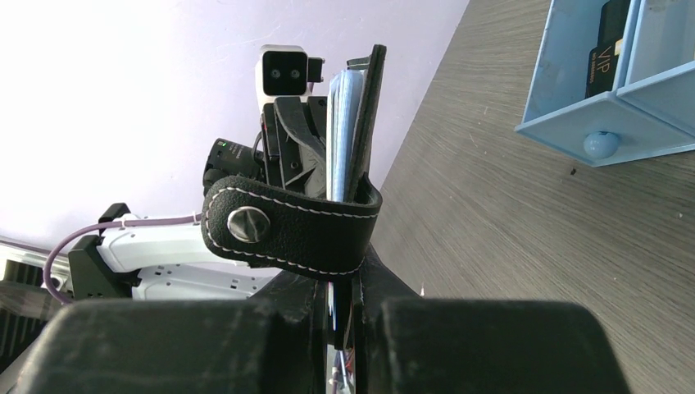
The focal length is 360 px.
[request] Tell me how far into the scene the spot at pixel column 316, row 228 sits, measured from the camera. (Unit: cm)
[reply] 7.9
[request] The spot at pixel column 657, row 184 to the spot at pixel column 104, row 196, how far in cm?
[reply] 88.3
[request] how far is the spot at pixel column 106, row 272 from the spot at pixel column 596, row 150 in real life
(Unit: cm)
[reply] 51.8
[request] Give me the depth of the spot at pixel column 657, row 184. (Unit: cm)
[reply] 22.6
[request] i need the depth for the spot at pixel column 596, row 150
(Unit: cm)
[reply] 22.9
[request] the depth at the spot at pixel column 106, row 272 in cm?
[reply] 43.2
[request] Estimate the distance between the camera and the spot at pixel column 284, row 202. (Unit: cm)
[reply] 7.7
